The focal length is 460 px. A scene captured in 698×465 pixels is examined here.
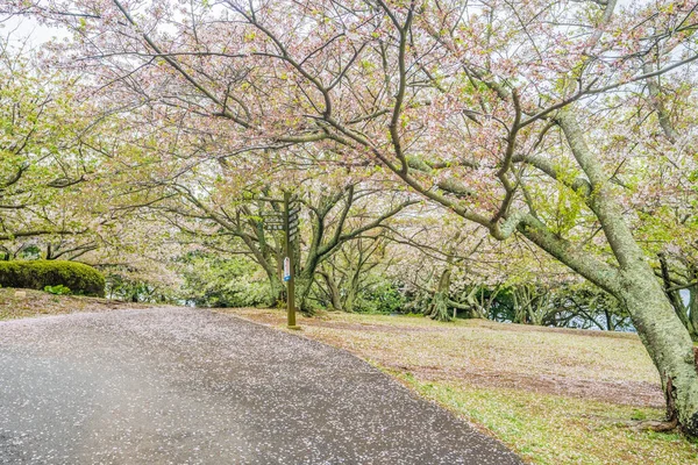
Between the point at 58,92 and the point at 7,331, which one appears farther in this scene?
the point at 58,92

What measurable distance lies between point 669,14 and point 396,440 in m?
6.46

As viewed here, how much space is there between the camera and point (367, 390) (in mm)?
6246

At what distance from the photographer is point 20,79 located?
12414 mm

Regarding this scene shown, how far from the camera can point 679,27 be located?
627 cm

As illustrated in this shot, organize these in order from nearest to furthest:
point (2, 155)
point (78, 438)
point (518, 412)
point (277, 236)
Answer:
point (78, 438)
point (518, 412)
point (2, 155)
point (277, 236)

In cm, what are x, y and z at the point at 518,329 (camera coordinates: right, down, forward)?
(786, 451, 2148)

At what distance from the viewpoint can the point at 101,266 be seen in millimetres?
24062

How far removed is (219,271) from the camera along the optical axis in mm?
25875

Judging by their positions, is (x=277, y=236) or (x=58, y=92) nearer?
(x=58, y=92)

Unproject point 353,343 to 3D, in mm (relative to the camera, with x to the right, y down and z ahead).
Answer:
(87, 2370, 9875)

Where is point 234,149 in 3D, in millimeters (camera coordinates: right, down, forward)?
(-1839, -1335, 7430)

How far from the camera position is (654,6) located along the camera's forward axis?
24.9 feet

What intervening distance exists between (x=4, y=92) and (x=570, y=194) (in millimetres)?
12996

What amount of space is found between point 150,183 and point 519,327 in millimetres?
18834

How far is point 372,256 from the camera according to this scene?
2542 cm

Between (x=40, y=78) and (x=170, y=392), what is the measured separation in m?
11.0

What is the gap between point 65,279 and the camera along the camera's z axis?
17578 mm

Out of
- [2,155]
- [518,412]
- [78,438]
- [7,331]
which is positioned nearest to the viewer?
[78,438]

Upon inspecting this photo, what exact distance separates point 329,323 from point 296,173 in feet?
15.4

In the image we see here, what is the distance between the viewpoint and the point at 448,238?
874 inches

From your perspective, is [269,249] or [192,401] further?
[269,249]

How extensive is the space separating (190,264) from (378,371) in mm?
22583
